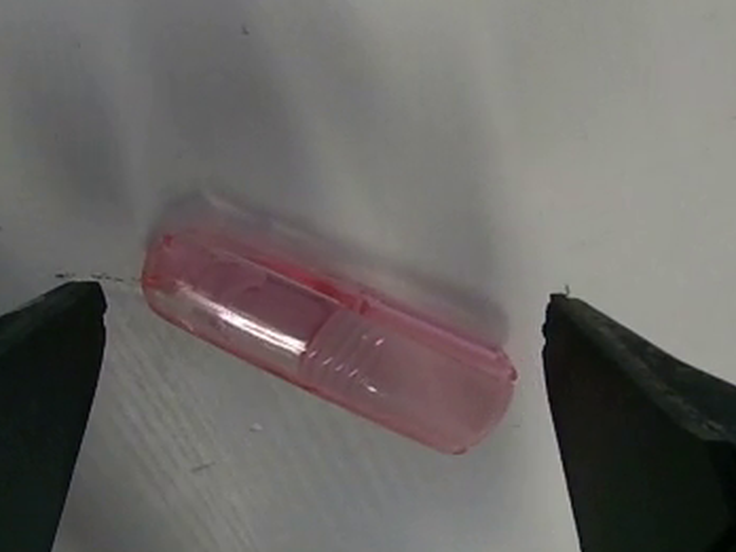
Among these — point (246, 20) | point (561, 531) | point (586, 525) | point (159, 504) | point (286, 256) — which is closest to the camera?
point (586, 525)

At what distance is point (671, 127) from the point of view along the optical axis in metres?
0.180

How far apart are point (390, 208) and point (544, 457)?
80 millimetres

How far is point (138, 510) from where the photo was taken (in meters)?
0.195

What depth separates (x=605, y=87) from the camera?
0.174 m

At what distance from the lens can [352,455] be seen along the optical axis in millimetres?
200

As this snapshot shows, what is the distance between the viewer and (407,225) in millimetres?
178

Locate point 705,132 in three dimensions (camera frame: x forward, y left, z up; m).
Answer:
(0.182, -0.074, 0.032)

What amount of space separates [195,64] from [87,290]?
0.047m

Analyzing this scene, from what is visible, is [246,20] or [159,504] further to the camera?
[159,504]

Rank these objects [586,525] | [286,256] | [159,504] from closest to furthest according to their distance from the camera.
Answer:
[586,525], [286,256], [159,504]

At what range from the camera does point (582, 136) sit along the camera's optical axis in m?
0.177

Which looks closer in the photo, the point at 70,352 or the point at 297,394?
the point at 70,352

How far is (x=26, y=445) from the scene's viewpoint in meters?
0.118

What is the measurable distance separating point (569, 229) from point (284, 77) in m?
0.072

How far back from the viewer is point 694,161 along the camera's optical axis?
185mm

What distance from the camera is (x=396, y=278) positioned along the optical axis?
18.2 centimetres

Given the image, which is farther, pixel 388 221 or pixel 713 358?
pixel 713 358

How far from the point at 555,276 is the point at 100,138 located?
103mm

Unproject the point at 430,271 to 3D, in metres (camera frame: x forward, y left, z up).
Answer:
(0.184, -0.014, 0.001)

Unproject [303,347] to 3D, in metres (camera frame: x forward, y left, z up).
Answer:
(0.174, 0.013, -0.015)

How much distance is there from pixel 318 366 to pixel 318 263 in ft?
0.071

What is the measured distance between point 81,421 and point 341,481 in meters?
0.077
